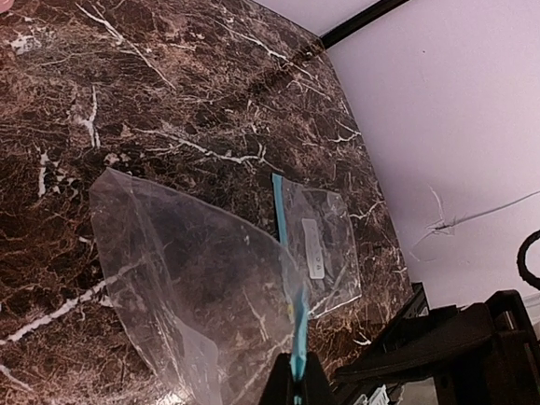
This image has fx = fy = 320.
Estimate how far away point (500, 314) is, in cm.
13.7
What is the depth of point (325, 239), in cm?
47.5
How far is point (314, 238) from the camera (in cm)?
45.9
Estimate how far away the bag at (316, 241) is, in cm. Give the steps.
True span ≈ 18.9 cm
Opposite edges: (307, 187), (329, 310)
Span in pixels = sqrt((329 - 307)^2 + (310 - 187)^2) = 125 px
Distance = focal length * true span / span in pixels = 320 * 18.9 / 125 = 48.4 cm
